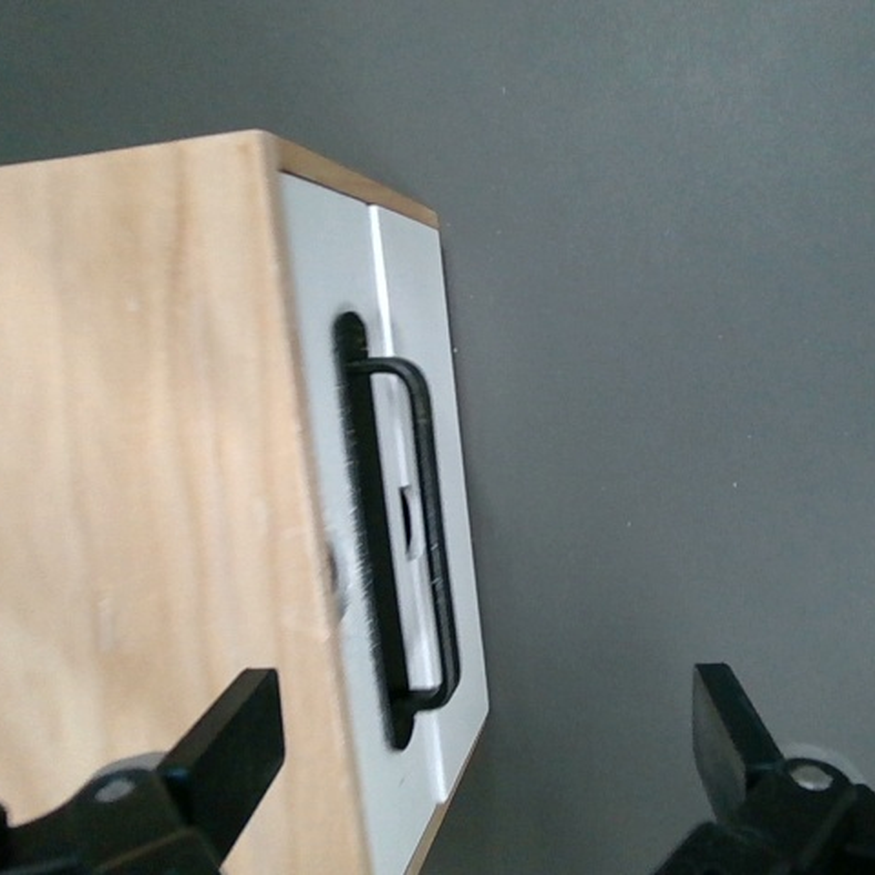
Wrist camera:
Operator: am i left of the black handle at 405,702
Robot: nope
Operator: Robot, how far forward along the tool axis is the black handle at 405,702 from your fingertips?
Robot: Looks like 16.2 centimetres.
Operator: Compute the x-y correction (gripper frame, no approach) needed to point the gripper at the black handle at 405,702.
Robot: Shift 5.1 centimetres left and 7.4 centimetres down.
